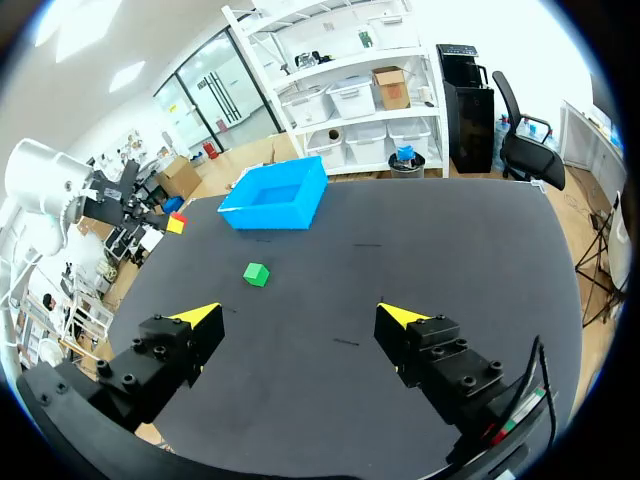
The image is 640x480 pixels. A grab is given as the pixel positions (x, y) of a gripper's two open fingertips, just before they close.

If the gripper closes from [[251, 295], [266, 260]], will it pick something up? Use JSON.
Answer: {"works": true}

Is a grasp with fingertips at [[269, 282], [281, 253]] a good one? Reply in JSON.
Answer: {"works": false, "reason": "slips"}

